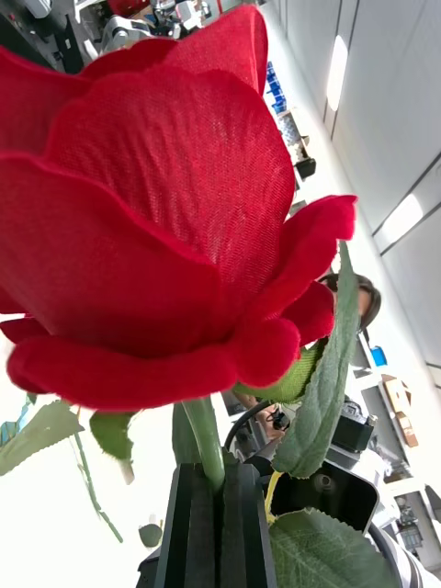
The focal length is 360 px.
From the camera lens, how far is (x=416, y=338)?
5083 millimetres

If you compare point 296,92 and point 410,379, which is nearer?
point 410,379

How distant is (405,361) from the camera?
4.984m

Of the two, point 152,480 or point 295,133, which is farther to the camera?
point 295,133

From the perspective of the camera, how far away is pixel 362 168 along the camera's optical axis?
503.3 cm

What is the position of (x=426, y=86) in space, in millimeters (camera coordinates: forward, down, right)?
(3286, -1917, 1920)

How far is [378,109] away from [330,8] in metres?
1.445

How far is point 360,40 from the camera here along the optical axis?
4.013 m

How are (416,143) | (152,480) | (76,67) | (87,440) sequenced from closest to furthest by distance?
(87,440), (152,480), (76,67), (416,143)

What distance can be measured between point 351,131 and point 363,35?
4.026ft

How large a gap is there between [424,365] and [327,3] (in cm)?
484.0

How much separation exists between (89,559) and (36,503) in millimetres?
104

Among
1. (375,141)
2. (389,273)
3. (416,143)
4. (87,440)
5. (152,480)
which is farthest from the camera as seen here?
(389,273)

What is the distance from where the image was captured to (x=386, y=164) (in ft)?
14.576

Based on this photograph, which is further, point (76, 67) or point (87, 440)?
point (76, 67)

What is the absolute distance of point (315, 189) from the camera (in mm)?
5650

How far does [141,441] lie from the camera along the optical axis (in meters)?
0.599

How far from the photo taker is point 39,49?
2214mm

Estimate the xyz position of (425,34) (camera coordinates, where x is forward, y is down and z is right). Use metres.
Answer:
(3.095, -2.259, 1.798)

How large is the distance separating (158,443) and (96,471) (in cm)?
19.1

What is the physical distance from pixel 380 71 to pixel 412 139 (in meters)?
0.845

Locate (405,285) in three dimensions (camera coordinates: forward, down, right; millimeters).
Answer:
(4972, -124, 2594)

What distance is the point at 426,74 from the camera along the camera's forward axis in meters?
3.232
